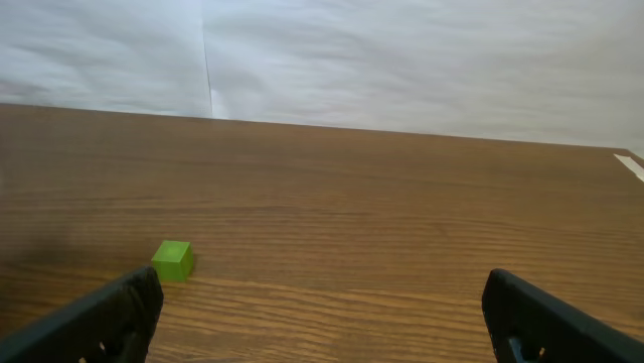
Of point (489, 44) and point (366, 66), point (489, 44) is higher.
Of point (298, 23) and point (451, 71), point (451, 71) is lower.
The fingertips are 6.8 inches off the table.
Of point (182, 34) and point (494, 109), point (494, 109) is lower.
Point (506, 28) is 7.6 inches above the table.
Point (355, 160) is 0.0 inches above the table.
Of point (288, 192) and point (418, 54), point (288, 192) is lower.
